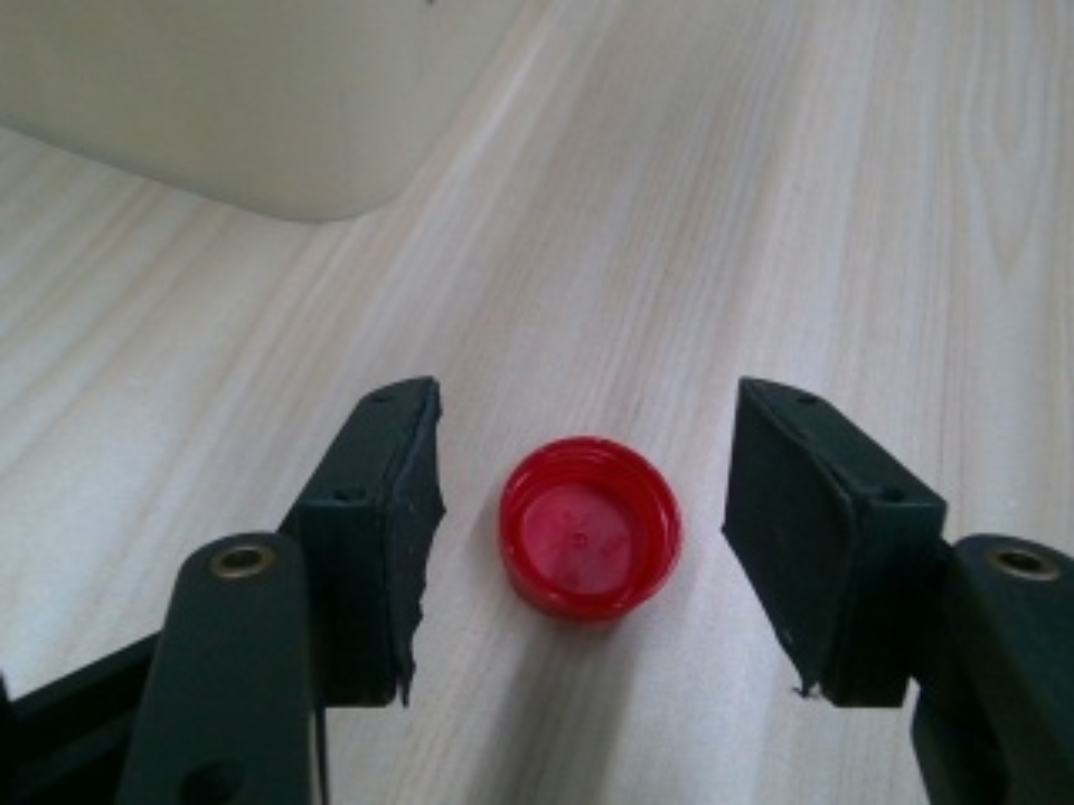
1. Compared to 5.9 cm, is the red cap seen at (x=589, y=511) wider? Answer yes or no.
No
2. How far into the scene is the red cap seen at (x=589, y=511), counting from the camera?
141 mm
